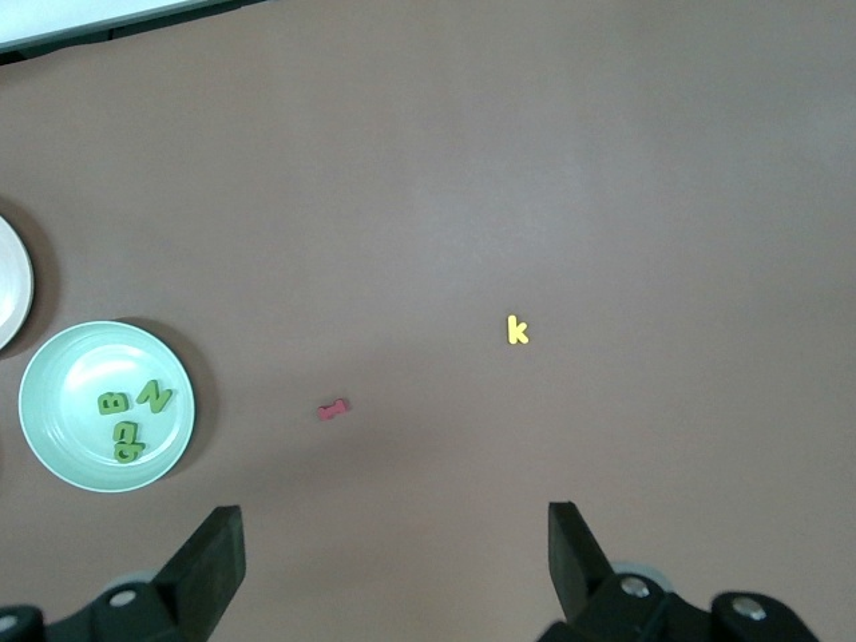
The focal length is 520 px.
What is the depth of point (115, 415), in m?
0.605
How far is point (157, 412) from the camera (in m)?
0.604
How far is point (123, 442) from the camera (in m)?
0.604
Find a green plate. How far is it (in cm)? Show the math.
Location: (104, 400)
Endpoints: (107, 321), (107, 491)
Apparent span = 491 - 321 = 170 px
Real span ~ 19.7 cm
Distance from the camera = focal length * real span / apparent span = 520 * 19.7 / 170 = 60.3 cm
